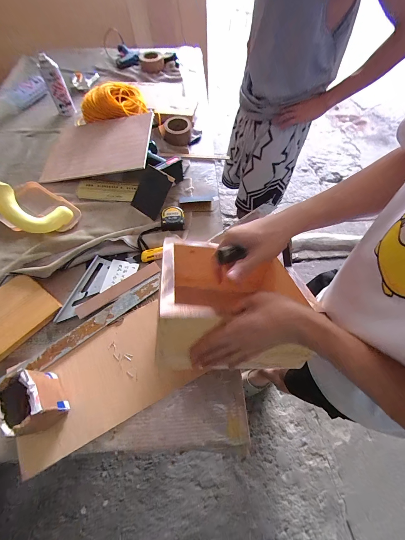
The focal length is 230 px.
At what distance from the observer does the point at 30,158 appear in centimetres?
83.9

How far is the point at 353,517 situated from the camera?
938mm

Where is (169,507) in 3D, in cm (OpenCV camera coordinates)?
(-13.2, 95.3, 93.9)

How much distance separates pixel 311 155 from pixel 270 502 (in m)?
2.483

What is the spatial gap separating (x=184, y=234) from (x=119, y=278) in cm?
21.6

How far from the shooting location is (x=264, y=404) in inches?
44.06

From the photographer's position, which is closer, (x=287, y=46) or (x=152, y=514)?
(x=287, y=46)

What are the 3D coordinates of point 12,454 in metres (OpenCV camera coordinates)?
(-0.343, 0.333, 0.421)

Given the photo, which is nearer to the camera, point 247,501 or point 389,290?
point 389,290

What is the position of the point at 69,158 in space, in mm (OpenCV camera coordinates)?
(-432, -363, 760)

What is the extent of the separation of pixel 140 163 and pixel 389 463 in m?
1.576

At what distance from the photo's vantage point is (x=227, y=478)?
3.224 ft

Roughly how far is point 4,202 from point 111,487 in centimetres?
114.7

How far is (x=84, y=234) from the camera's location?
0.654 m

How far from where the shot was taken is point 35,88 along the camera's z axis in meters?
0.978

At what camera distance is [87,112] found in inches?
33.76

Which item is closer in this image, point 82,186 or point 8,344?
point 8,344

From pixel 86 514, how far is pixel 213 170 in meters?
1.409

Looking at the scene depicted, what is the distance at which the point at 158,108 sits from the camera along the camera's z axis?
1194mm

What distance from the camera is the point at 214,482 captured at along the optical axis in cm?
97.8

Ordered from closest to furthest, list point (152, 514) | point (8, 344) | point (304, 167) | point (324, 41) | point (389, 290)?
point (389, 290)
point (8, 344)
point (324, 41)
point (152, 514)
point (304, 167)

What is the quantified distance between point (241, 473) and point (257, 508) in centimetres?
12.4

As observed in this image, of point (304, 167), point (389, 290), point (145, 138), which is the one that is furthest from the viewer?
point (304, 167)
